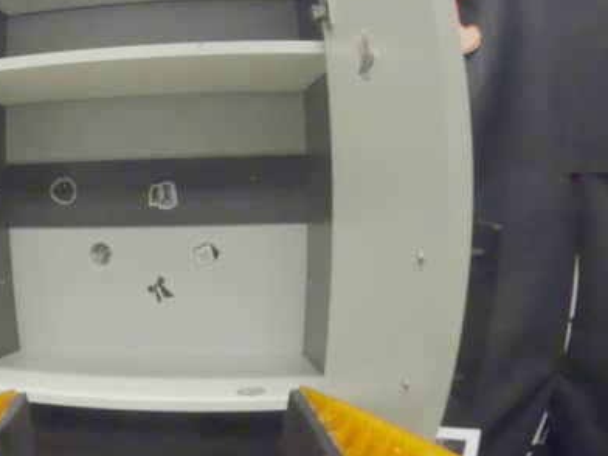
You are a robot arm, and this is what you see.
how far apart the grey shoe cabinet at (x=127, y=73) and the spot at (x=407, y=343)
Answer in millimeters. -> 468 mm
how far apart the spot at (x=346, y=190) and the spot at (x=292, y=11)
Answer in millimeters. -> 449 mm
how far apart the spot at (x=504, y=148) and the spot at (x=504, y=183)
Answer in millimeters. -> 93 mm
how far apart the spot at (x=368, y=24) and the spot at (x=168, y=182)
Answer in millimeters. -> 523 mm
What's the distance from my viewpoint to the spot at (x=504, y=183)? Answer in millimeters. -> 1123 mm
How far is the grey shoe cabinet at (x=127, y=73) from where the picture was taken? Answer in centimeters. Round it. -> 55 cm
